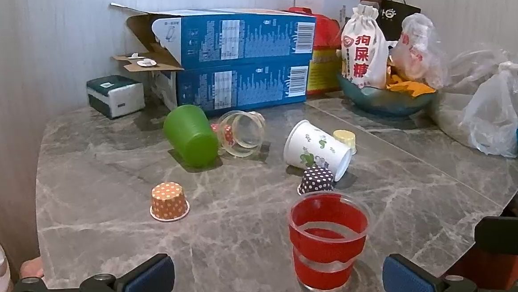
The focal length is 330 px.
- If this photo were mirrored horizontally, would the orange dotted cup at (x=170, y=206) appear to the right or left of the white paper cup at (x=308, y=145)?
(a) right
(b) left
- a
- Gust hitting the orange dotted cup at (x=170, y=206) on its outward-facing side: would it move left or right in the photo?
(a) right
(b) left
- a
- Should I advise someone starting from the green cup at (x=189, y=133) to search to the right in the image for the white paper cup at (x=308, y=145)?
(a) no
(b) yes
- b
